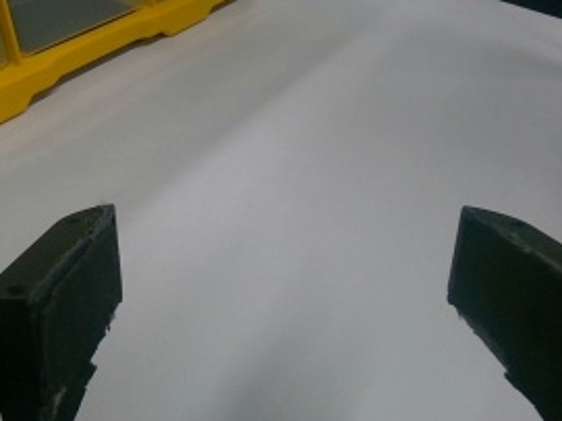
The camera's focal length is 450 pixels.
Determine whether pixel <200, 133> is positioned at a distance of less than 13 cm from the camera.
no
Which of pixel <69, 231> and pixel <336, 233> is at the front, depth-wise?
pixel <69, 231>
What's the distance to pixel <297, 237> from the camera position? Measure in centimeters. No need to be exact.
24 cm
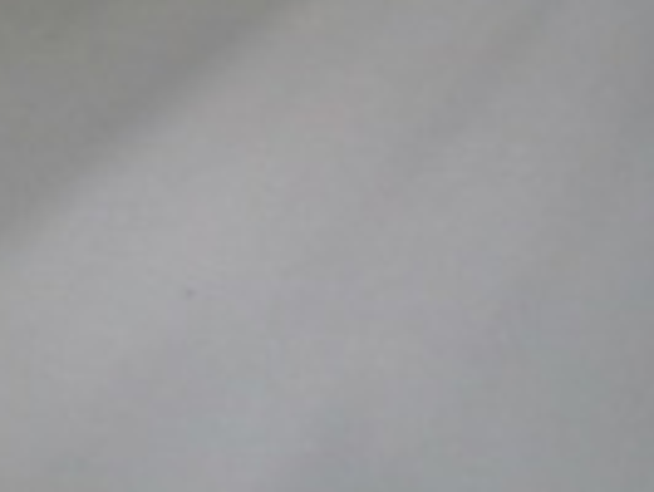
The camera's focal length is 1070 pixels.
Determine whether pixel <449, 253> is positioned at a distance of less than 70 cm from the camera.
yes
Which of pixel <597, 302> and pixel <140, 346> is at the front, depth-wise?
pixel <140, 346>
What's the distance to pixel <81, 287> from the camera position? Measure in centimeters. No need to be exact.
24 cm
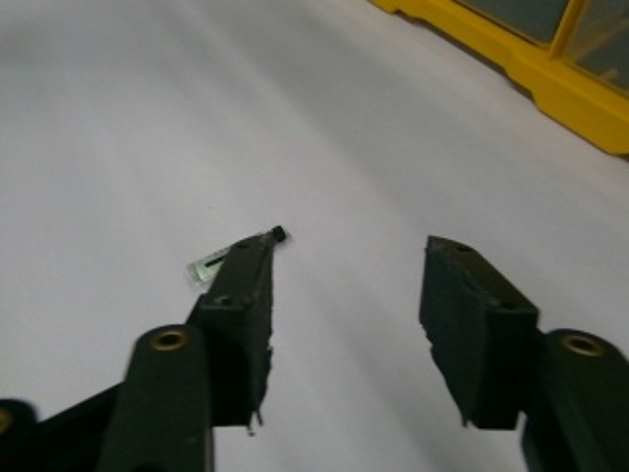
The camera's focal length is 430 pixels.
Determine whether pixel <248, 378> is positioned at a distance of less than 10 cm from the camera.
yes
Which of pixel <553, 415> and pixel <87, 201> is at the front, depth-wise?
pixel <553, 415>
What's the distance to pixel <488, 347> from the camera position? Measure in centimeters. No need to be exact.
7 cm
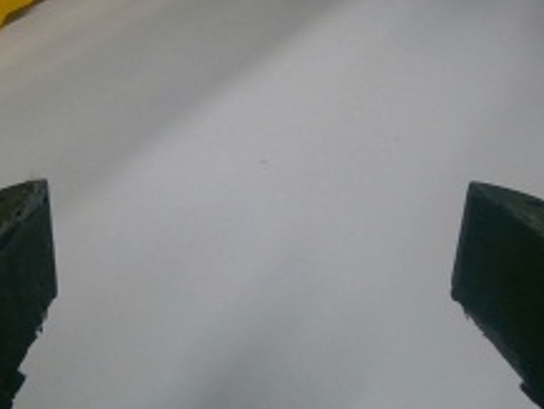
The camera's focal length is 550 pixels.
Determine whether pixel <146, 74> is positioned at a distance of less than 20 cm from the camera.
no
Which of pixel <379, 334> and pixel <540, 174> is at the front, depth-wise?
pixel <379, 334>
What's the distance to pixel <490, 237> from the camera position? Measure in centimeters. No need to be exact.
8 cm
